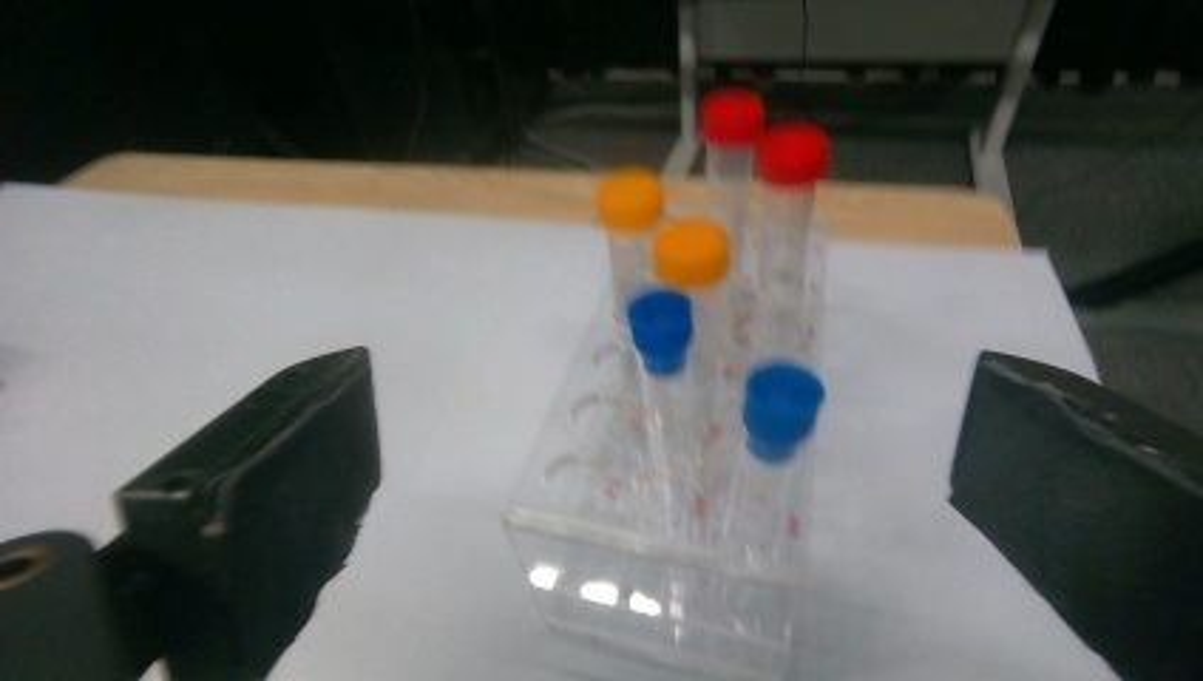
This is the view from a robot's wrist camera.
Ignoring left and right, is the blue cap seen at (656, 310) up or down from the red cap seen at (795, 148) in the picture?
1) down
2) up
1) down
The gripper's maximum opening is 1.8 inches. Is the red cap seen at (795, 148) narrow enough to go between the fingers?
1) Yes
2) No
1) Yes
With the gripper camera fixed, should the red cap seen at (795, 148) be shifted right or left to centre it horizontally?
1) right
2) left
2) left
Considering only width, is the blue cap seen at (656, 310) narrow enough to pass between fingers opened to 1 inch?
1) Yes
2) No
1) Yes
